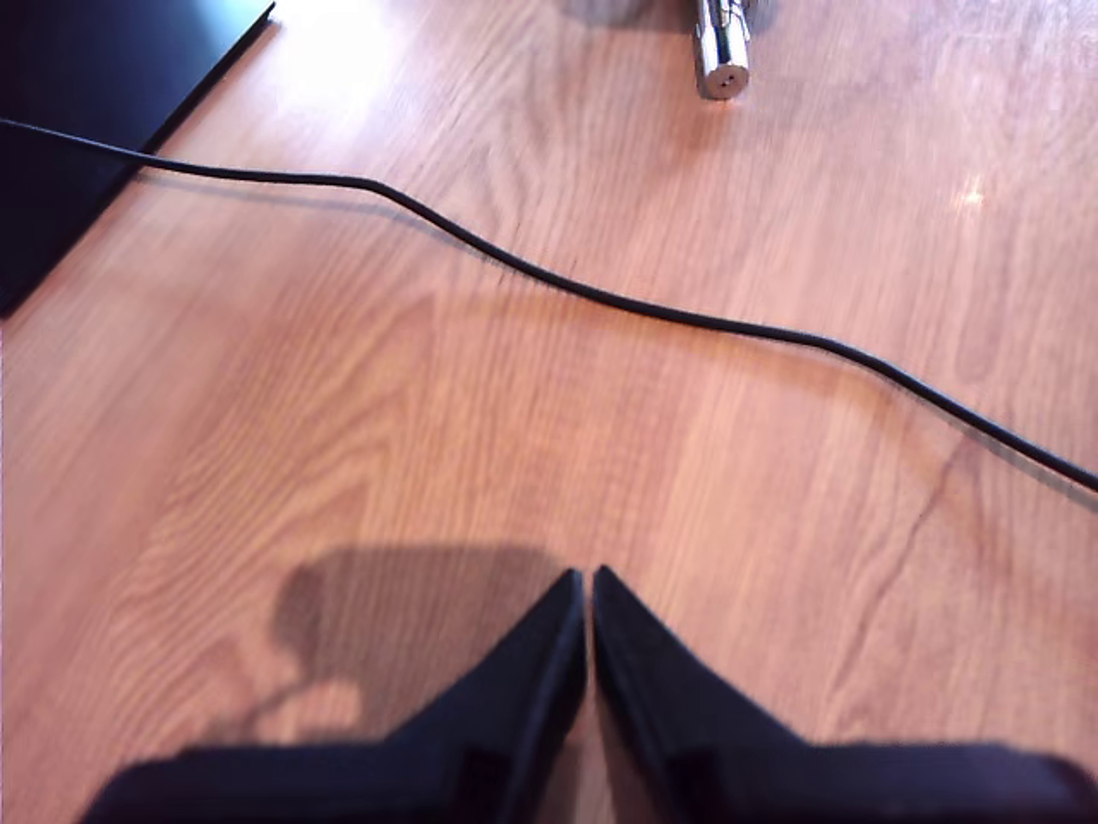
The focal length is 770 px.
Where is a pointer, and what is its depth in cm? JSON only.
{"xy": [721, 52], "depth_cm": 29.6}
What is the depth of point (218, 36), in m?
0.347
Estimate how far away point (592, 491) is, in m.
0.244
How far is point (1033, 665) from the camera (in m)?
0.210
